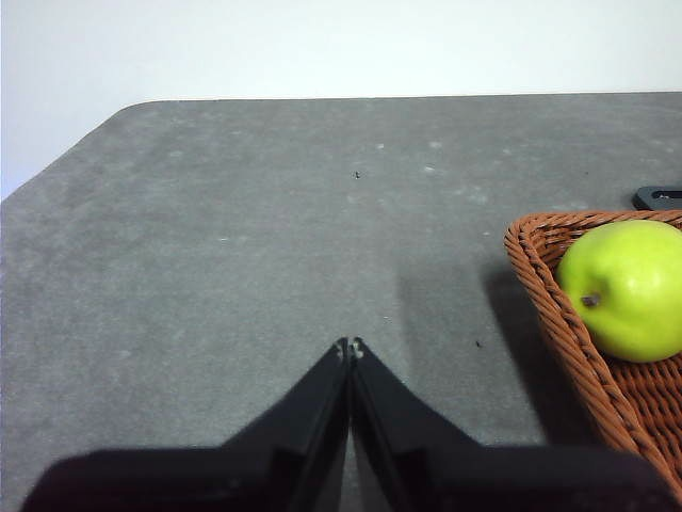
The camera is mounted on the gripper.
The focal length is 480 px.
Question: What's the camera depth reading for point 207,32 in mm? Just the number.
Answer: 682

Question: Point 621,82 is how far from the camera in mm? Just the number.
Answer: 733

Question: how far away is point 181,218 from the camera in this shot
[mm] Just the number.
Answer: 437

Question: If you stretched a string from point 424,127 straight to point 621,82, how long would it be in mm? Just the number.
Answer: 345

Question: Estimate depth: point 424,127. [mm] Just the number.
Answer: 625

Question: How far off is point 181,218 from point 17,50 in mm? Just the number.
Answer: 479

